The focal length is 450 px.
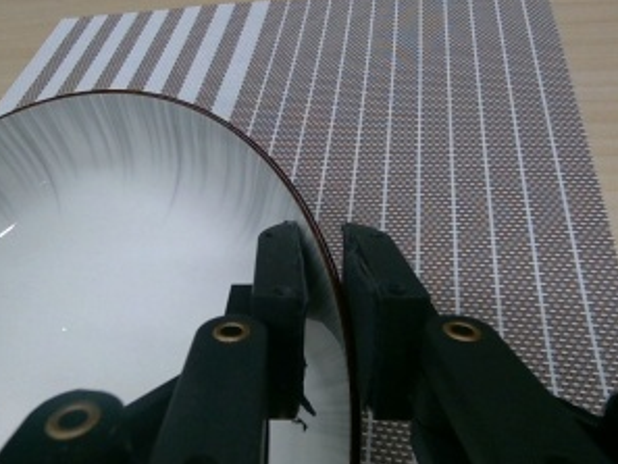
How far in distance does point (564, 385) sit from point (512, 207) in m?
0.064

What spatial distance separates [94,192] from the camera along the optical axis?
0.160 metres

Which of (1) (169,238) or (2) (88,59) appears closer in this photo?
(1) (169,238)

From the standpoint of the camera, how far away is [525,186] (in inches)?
6.86

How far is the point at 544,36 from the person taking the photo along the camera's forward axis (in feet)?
0.726

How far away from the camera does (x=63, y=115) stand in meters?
0.145

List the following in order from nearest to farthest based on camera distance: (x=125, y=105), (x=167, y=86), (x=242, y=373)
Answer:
(x=242, y=373)
(x=125, y=105)
(x=167, y=86)

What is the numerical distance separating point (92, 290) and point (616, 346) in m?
0.170

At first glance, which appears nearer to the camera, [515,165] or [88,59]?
[515,165]

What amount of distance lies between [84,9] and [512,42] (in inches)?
10.85

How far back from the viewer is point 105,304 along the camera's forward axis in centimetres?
15.6

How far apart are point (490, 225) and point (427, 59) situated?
0.099 m

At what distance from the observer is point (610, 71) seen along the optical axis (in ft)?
0.666

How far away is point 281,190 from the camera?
11.5cm

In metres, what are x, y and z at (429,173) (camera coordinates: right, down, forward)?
(0.047, -0.023, 0.182)

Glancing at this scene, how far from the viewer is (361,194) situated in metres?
0.181

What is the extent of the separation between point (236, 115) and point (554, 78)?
5.66 inches

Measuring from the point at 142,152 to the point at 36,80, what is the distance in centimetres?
16.6

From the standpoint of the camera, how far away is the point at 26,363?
150 mm

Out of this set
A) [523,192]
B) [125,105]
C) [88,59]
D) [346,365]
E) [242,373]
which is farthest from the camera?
[88,59]

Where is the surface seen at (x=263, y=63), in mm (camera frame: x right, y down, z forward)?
(-25, -89, 238)

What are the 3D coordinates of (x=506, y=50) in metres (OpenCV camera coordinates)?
(0.093, -0.085, 0.218)

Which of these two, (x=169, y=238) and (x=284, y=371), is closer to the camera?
(x=284, y=371)
